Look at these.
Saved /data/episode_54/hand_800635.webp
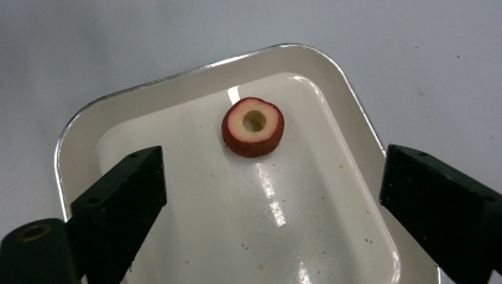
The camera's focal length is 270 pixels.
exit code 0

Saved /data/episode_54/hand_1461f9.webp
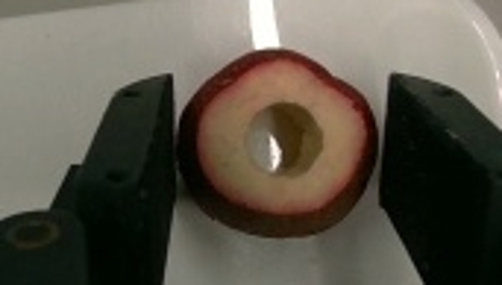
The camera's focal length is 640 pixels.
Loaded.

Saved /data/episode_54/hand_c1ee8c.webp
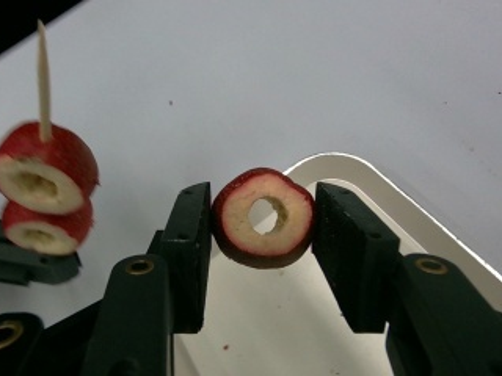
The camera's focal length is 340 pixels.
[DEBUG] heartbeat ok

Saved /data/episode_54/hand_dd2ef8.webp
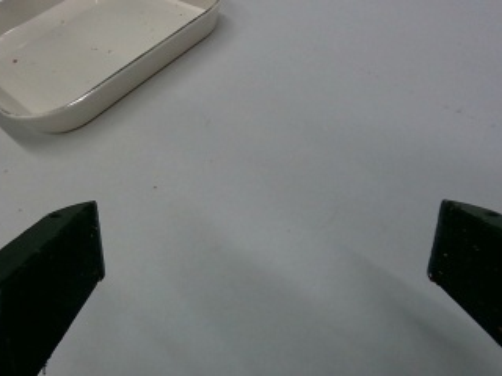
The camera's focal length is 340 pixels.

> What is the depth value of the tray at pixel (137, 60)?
6.9 in
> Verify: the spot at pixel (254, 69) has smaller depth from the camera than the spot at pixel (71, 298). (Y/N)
N
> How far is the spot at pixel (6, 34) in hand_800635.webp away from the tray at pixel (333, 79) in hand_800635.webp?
7.6 in
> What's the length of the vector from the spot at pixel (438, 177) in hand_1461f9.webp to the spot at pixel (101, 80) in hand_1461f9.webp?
2.4 in
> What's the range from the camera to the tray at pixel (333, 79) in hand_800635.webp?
5.9 in
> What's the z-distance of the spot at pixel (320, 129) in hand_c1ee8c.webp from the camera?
8.8 in
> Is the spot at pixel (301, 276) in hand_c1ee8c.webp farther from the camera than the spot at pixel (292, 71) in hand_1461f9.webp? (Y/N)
Y
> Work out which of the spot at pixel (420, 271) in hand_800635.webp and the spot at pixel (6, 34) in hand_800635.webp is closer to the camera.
The spot at pixel (420, 271) in hand_800635.webp
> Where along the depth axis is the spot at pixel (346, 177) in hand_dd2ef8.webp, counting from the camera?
5.7 in
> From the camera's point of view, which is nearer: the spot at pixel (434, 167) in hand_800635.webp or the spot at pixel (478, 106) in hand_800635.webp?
The spot at pixel (434, 167) in hand_800635.webp
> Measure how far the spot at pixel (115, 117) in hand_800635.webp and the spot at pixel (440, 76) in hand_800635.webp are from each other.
7.8 in
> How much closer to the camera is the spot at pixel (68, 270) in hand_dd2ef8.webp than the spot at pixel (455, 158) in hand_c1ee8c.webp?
4.8 in
